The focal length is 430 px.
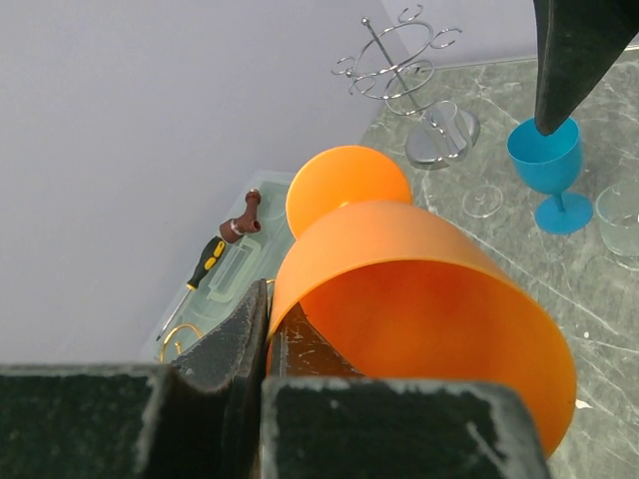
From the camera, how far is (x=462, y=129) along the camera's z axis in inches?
34.43

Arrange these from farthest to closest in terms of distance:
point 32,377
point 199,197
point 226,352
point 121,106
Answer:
point 199,197, point 121,106, point 226,352, point 32,377

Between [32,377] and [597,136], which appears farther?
[597,136]

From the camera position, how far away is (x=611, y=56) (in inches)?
10.92

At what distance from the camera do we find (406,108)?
101.0 centimetres

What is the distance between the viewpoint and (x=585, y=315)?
578 millimetres

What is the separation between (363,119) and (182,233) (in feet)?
1.706

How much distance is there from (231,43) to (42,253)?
480mm

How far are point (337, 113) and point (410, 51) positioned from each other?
28.5 cm

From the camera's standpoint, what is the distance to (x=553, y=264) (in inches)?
25.09

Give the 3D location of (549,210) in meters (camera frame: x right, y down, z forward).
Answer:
(0.351, -0.045, 0.679)

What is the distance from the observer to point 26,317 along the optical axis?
62.6 centimetres

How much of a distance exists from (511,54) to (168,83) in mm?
727

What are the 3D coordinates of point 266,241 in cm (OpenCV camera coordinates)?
(-8.6, 0.4, 68.5)

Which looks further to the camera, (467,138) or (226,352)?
(467,138)

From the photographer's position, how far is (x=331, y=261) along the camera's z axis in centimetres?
10.9

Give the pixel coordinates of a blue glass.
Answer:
[551,165]

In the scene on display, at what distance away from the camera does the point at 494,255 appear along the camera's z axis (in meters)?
0.694
